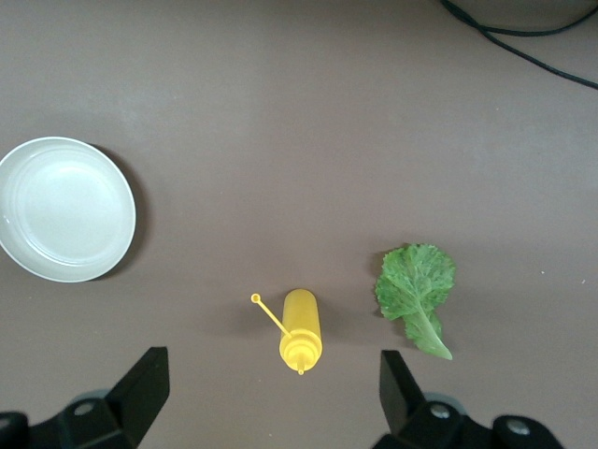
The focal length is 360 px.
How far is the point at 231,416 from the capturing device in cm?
56.6

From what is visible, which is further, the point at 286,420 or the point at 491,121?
the point at 286,420

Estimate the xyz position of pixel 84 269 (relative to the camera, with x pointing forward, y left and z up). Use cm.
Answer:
(51.2, 30.9, -6.2)

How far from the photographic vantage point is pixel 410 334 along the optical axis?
523 mm

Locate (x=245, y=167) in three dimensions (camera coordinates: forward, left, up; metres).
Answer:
(0.504, 0.078, 0.081)

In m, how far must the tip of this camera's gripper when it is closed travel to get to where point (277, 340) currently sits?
0.399

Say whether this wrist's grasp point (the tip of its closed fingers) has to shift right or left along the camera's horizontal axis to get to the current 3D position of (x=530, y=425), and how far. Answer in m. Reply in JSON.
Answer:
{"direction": "right", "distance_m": 0.071}

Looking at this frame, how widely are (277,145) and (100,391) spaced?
0.465 metres

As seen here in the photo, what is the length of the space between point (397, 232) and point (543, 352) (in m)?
0.302

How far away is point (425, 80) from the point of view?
487mm

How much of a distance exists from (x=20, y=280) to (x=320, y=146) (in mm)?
479

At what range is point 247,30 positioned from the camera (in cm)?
47.5

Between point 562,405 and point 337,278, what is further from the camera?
point 562,405

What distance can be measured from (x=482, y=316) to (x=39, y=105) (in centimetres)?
70.1

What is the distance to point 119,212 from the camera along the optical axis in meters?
0.504

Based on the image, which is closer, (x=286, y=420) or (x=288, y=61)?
(x=288, y=61)

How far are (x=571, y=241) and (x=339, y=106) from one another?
1.289 ft

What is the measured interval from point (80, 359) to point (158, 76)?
0.435 meters

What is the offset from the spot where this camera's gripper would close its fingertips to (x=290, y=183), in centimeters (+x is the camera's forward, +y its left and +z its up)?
(34.4, 0.5, 11.9)

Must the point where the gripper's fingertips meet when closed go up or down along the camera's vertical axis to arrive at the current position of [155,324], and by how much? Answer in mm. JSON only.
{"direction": "down", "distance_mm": 87}

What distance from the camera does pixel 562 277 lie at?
534 millimetres

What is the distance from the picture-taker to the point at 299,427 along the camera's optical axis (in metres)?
0.570

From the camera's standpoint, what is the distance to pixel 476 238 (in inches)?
20.62

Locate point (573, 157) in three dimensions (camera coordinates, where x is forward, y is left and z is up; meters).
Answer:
(0.506, -0.384, 0.097)

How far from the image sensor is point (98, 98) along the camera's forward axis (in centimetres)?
48.6
